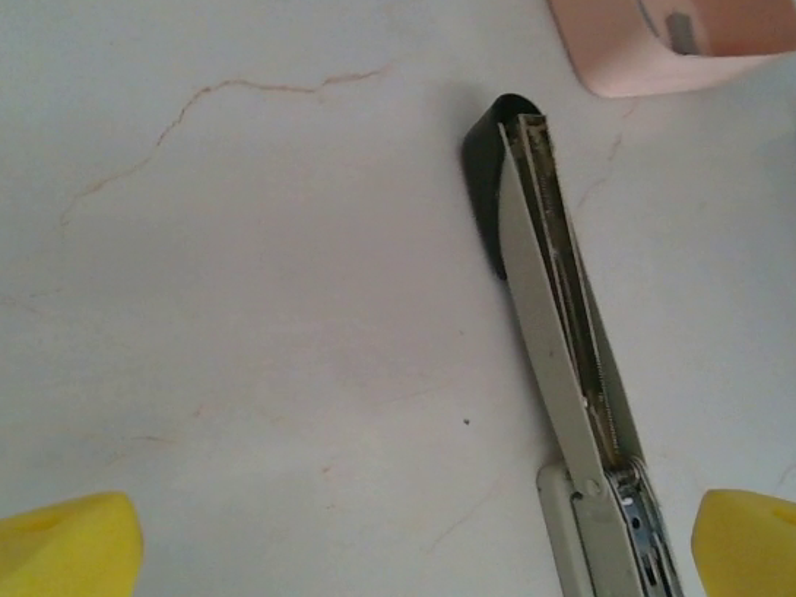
The shallow pink tray located at (735, 0) lies ahead of the gripper tips, along the gripper axis, by 28.6 centimeters.
The TCP, moving up or down in the tool frame to center on the shallow pink tray located at (735, 0), needs to go 8.9 centimeters up.
Lining my fingers up with the shallow pink tray located at (735, 0) takes a sideways move of 17.7 centimeters right.
